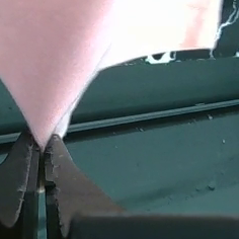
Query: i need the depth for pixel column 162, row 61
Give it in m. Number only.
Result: 0.249
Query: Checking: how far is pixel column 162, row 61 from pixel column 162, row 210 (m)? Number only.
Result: 0.111
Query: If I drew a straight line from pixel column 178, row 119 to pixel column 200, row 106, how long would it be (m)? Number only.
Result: 0.022
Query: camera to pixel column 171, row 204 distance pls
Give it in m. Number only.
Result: 0.300
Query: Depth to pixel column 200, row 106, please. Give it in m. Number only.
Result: 0.292
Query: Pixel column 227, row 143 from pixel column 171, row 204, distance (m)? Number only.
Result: 0.063
